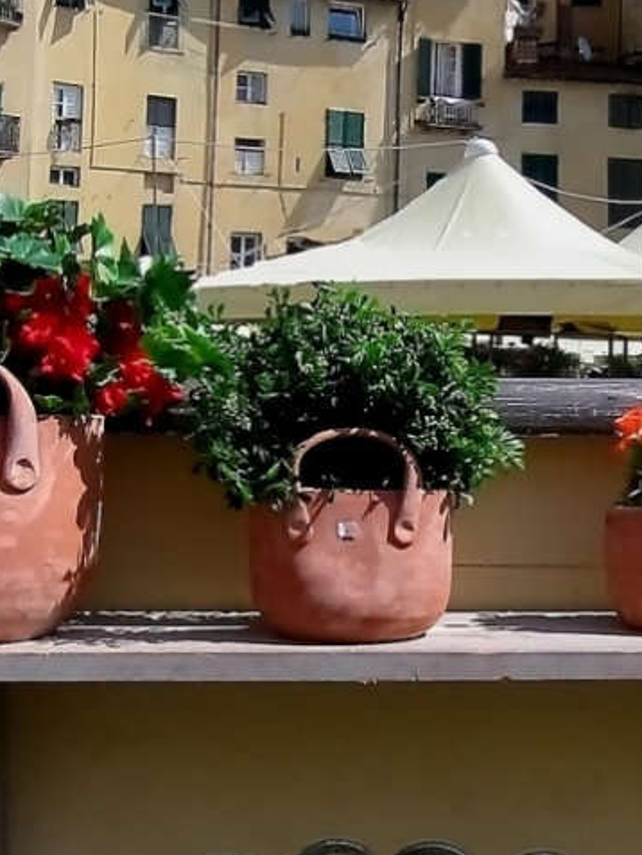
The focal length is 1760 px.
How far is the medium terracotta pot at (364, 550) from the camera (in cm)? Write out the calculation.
Edge pixels: (351, 428), (352, 644)
True span ≈ 26.7 cm
Span in pixels = √((352 − 351)² + (644 − 428)²) = 216 px
Distance from the camera = focal length × true span / span in pixels = 1760 × 26.7 / 216 = 217.6 cm
